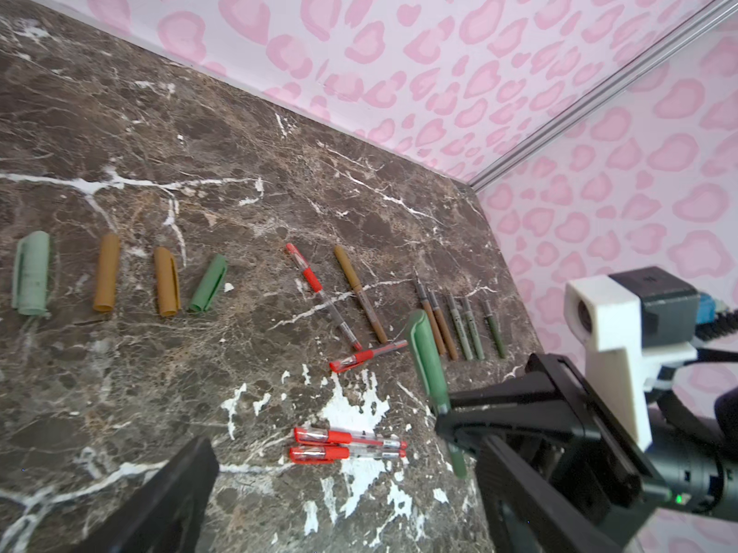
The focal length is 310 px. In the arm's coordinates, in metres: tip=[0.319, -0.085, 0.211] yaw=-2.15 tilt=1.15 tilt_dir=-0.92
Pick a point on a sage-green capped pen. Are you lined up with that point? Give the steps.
Sage-green capped pen: pixel (431, 369)
Spot straight below the gripper: (180, 472)
Gap right in the image ≈ 0.099 m
Gap up in the image ≈ 0.050 m
Image right, in the arm's axes = (cos(yaw), sin(yaw)) = (cos(-2.15), sin(-2.15)) = (-0.547, -0.837)
Image up, in the arm's axes = (-sin(yaw), cos(yaw)) = (0.837, -0.547)
Move = gap right × image right + gap up × image up = 0.099 × (-0.547, -0.837) + 0.050 × (0.837, -0.547) = (-0.012, -0.110) m
Target = tip + move = (0.319, -0.085) + (-0.012, -0.110) = (0.307, -0.195) m
Distance to move = √((-0.012)² + (-0.110)²) = 0.111 m
Lined up (within 0.02 m)? 0.111 ≥ 0.02, so no
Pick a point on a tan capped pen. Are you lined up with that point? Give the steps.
Tan capped pen: pixel (360, 291)
Spot straight below the gripper: (180, 472)
Gap right in the image ≈ 0.169 m
Gap up in the image ≈ 0.198 m
Image right, in the arm's axes = (cos(yaw), sin(yaw)) = (cos(-2.15), sin(-2.15)) = (-0.547, -0.837)
Image up, in the arm's axes = (-sin(yaw), cos(yaw)) = (0.837, -0.547)
Move = gap right × image right + gap up × image up = 0.169 × (-0.547, -0.837) + 0.198 × (0.837, -0.547) = (0.073, -0.250) m
Target = tip + move = (0.319, -0.085) + (0.073, -0.250) = (0.392, -0.335) m
Distance to move = √(0.073² + (-0.250)²) = 0.260 m
Lined up (within 0.02 m)? 0.260 ≥ 0.02, so no
